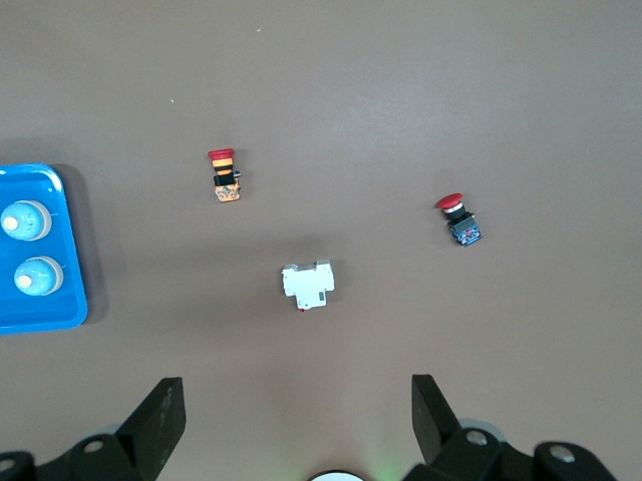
camera range to the bells at (24,220):
583 mm
the tray at (70,251) camera depth:
598 mm
Euclidean the tray at (70,251)–the bells at (24,220):
78 mm
point (120,431) z distance from camera:
116 mm
point (137,306) camera distance:
646 mm
